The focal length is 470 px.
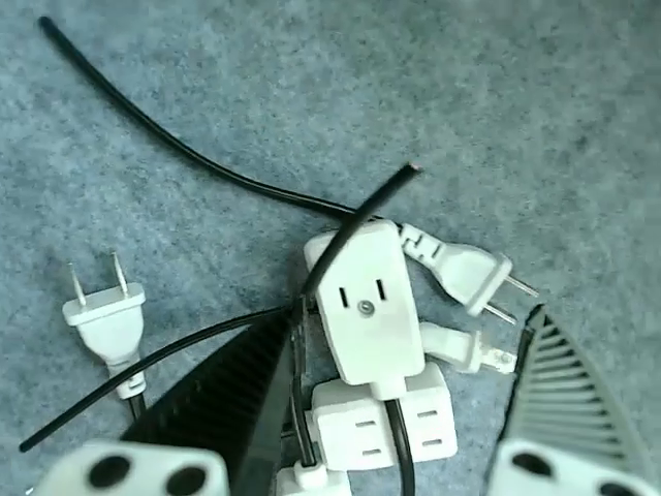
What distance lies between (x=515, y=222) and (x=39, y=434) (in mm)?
185

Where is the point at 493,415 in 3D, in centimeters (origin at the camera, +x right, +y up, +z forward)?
(6.3, -6.5, 18.3)

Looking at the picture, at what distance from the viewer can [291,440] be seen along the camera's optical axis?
0.577 feet

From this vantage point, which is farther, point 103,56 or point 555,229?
point 555,229

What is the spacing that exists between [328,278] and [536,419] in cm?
7.1

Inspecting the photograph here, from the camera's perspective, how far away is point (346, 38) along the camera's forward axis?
0.475 feet

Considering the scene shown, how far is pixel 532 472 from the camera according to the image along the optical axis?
0.235ft

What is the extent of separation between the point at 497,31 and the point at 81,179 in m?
0.14

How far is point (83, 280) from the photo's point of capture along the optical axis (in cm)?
15.7

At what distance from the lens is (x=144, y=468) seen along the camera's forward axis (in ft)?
0.24

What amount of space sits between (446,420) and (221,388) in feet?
0.31

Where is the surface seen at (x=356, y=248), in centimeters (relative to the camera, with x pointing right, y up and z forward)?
(0.8, 0.0, 13.9)

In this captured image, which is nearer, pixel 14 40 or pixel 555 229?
pixel 14 40

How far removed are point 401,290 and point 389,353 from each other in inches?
0.84

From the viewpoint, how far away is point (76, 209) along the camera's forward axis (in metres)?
0.15

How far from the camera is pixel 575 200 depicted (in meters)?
0.16

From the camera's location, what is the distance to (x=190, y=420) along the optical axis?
0.09 metres

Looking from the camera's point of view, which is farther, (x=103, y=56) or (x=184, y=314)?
(x=184, y=314)

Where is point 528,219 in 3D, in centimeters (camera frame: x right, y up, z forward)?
(7.0, 1.0, 16.5)

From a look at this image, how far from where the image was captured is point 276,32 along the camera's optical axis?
0.14 meters

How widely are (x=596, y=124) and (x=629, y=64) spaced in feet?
0.07
